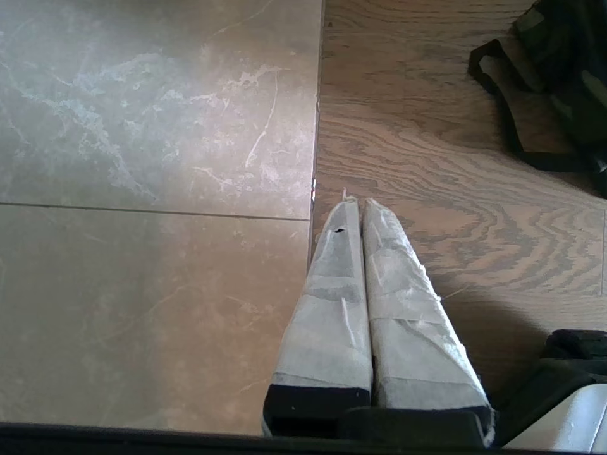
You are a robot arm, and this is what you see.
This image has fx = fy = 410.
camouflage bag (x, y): 598,127
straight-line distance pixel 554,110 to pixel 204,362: 25 in
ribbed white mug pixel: can't see any ribbed white mug
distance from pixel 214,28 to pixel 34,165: 14 in
